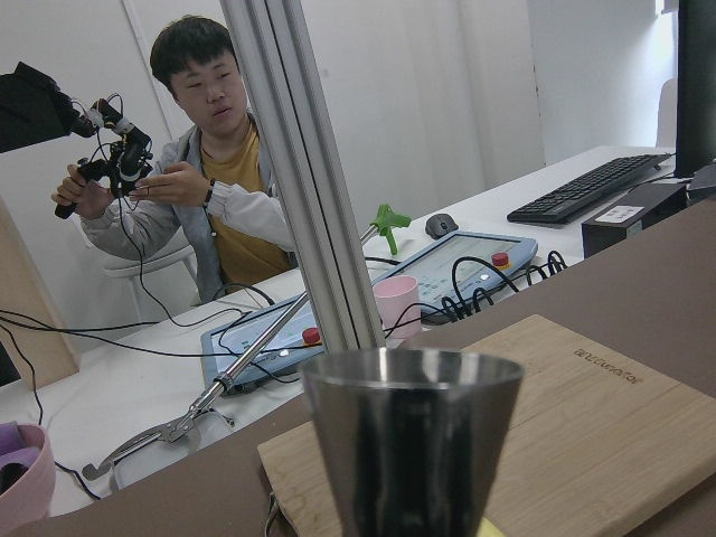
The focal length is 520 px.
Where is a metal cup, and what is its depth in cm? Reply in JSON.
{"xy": [407, 442], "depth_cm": 16.7}
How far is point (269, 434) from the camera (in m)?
0.515
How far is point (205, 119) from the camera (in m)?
1.237
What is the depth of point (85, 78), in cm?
204.6
